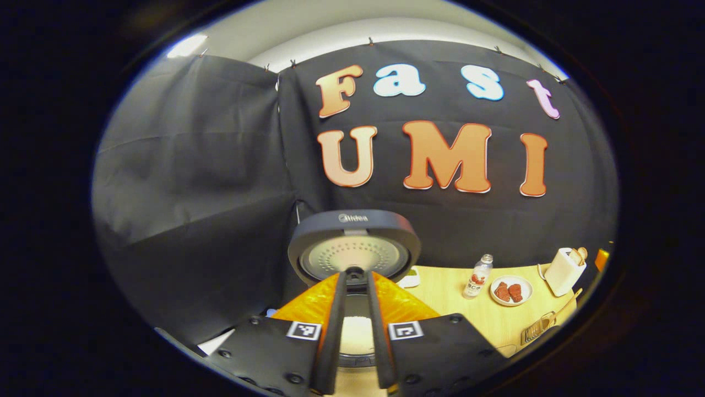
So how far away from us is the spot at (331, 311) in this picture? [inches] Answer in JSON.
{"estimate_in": 3.3}
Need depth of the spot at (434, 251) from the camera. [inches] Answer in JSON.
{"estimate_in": 26.6}
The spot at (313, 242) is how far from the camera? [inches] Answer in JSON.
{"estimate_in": 9.9}
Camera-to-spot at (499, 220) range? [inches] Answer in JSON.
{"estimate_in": 19.2}
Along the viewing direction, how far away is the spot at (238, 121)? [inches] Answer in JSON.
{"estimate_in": 26.0}
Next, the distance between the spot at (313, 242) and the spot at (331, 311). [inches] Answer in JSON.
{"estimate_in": 6.8}
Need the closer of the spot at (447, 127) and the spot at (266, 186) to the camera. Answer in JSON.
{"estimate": "spot at (447, 127)"}
